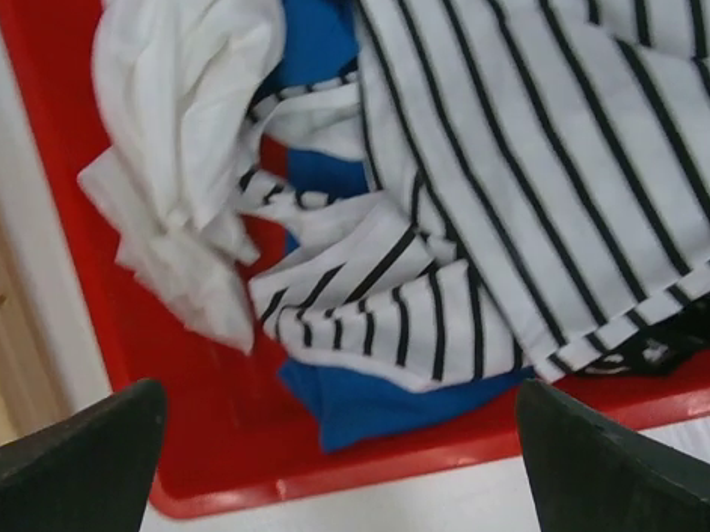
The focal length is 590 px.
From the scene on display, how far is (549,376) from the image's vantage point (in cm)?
25.5

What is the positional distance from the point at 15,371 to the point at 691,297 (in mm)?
371

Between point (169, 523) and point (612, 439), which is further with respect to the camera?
point (169, 523)

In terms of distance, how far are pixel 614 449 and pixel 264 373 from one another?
10.99 inches

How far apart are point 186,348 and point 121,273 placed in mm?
60

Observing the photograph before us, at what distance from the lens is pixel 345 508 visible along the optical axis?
1.155 feet

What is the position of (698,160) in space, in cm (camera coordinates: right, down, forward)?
(12.7, -3.9, 22.0)

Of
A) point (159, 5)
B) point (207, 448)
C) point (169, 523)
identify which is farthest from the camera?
point (169, 523)

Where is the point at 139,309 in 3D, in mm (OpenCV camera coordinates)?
(-115, 24, 315)

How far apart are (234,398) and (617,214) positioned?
240mm

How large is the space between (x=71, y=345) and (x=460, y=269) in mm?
273

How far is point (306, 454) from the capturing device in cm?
29.3

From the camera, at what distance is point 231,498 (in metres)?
0.28

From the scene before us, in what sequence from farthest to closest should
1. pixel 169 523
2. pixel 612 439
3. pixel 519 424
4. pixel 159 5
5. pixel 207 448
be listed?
pixel 169 523 → pixel 207 448 → pixel 159 5 → pixel 519 424 → pixel 612 439

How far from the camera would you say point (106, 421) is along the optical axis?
109 millimetres

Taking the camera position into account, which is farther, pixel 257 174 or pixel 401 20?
pixel 257 174

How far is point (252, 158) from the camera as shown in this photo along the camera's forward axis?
31.1 cm

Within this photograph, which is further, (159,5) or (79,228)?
(79,228)

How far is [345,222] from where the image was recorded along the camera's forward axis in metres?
0.30

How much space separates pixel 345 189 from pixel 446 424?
130 mm

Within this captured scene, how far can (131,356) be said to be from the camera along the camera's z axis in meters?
0.30

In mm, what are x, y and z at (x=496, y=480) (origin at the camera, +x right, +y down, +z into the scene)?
(81, 123, 330)

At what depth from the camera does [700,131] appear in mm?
219
